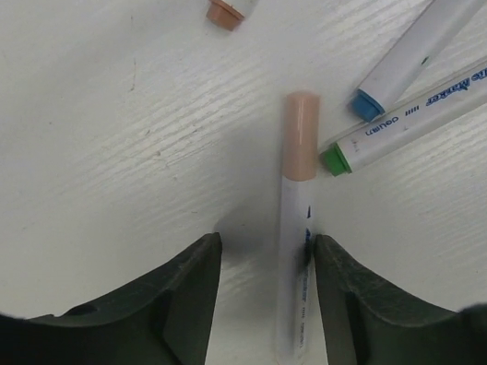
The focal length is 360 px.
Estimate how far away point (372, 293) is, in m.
0.085
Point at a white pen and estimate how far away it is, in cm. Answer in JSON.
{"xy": [296, 280], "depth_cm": 15.1}
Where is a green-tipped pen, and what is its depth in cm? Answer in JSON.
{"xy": [445, 100], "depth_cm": 12.4}
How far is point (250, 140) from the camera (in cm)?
13.8
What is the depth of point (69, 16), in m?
0.127
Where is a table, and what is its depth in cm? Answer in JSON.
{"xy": [95, 141], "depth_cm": 14.0}
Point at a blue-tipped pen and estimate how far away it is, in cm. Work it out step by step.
Pixel: (417, 40)
Endpoints: (410, 26), (439, 52)
Span in pixels = sqrt((439 - 410)**2 + (52 - 26)**2) = 39 px
Real span ~ 1.3 cm
Depth = focal length * real span / span in pixels = 360 * 1.3 / 39 = 12.0 cm
